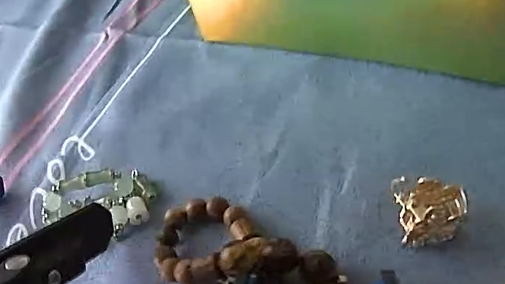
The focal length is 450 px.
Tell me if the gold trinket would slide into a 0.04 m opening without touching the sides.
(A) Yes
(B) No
(A) Yes
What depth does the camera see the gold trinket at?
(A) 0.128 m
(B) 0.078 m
(A) 0.128 m
